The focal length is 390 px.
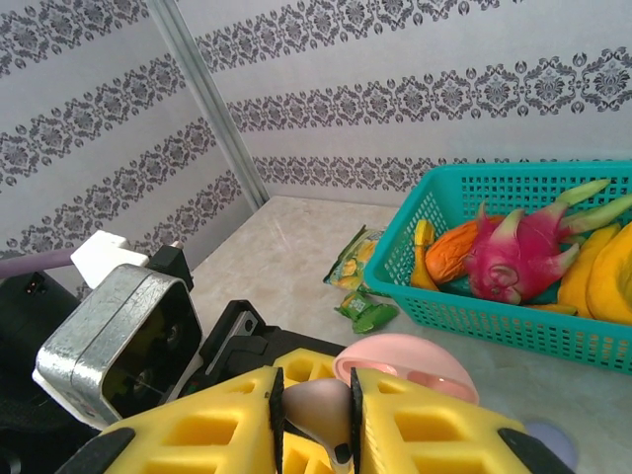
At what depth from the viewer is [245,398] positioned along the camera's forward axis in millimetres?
74

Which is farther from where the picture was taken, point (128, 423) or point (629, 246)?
point (629, 246)

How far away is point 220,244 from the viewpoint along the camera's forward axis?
3.020ft

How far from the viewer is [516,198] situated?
546 millimetres

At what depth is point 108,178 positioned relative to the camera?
713mm

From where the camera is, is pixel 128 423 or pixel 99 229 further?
pixel 99 229

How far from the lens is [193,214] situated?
2.808ft

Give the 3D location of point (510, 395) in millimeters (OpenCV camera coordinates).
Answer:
(202, 161, 401)

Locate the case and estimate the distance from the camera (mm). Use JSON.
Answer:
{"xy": [410, 360], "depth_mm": 124}

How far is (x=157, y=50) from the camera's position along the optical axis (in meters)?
0.743

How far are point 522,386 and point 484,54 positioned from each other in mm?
393

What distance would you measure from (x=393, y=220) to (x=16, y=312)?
432mm

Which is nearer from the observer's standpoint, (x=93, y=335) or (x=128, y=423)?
(x=128, y=423)

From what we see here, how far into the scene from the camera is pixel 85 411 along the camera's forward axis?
113 millimetres

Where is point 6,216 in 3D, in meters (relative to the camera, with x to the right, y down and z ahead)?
(-0.490, -0.039, 0.607)

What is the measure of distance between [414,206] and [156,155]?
1.732 feet

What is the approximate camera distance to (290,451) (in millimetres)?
134

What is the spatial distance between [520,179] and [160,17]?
27.56 inches
